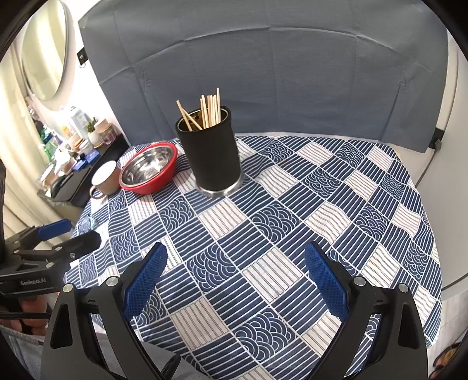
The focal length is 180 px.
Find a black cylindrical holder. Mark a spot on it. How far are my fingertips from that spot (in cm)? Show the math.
Where the fingertips would meet: at (234, 244), depth ~ 12.9 cm
Black cylindrical holder: at (210, 149), depth ~ 31.2 cm
Forward = object depth - fingertip depth = 31.2 - 12.9 = 18.3 cm
Right of the fingertips ~ -4.2 cm
Down from the fingertips ~ -11.6 cm
Total distance = sqrt(forward**2 + right**2 + down**2) = sqrt(18.3**2 + (-4.2)**2 + (-11.6)**2) = 22.1 cm
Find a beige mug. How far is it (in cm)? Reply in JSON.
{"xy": [104, 180], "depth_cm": 41.9}
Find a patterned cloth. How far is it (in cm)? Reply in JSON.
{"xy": [234, 302], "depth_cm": 25.0}
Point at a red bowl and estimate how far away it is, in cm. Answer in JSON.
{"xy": [132, 172], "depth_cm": 45.9}
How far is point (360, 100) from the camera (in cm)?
34.9
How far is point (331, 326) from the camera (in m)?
0.19
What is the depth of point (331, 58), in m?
0.29
